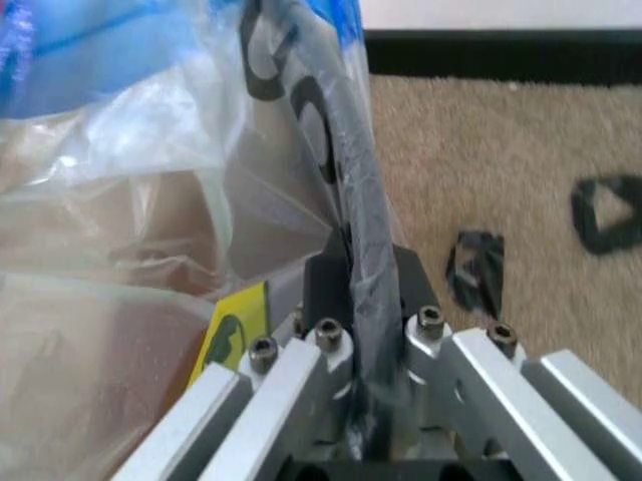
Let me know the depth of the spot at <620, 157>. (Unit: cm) 30.4
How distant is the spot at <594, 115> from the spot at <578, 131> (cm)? 2.0
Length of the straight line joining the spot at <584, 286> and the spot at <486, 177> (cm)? 11.5
